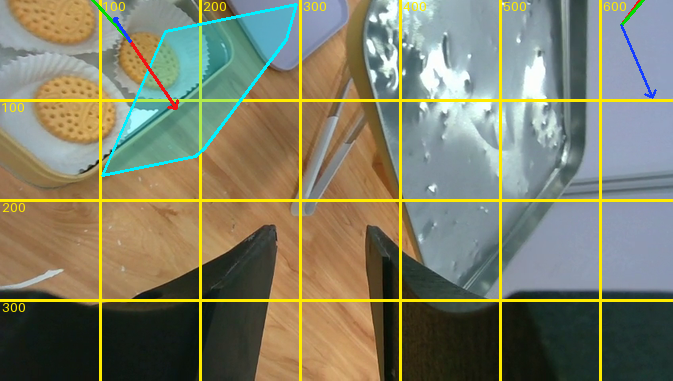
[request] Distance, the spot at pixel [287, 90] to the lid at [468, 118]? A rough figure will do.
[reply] 30cm
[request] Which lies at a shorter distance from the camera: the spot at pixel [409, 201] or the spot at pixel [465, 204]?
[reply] the spot at pixel [409, 201]
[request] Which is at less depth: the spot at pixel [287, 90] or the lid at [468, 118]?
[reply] the lid at [468, 118]
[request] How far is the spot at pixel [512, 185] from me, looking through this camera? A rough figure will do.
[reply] 22cm
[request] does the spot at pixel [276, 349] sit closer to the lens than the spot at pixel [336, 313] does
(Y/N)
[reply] Y
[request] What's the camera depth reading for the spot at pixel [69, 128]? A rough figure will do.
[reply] 24cm
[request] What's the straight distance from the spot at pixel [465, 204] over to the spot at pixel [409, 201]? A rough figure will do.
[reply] 5cm
